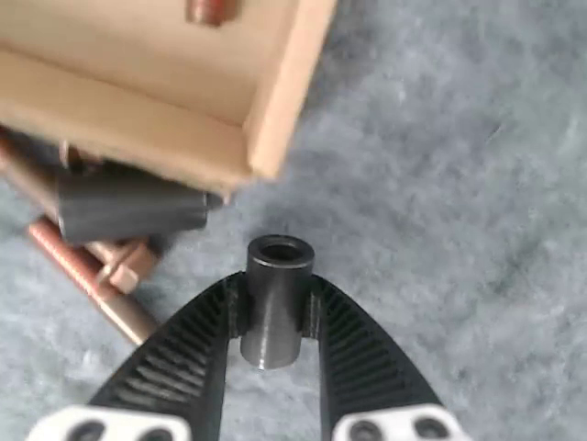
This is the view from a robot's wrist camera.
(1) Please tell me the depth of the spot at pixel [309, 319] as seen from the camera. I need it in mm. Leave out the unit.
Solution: 119
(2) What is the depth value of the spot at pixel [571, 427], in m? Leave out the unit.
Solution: 0.150
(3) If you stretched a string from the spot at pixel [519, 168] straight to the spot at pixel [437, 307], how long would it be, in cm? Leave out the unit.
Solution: 4.9
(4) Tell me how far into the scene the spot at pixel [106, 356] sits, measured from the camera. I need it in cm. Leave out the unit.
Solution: 13.9
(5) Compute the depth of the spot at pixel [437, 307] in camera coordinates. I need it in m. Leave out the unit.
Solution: 0.135
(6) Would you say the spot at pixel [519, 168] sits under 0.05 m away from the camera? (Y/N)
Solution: N.
